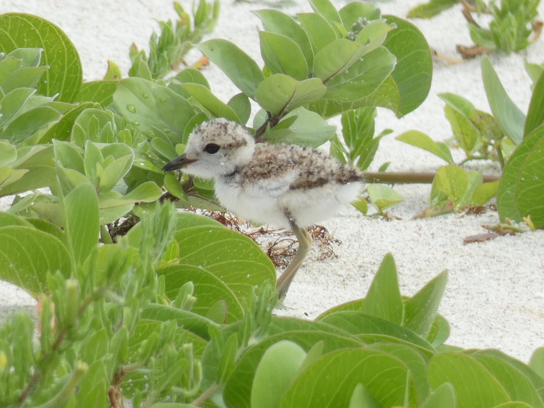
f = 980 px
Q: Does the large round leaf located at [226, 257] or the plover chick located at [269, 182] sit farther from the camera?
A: plover chick
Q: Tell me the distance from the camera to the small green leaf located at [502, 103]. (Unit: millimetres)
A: 480
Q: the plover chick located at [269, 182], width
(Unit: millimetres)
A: 34
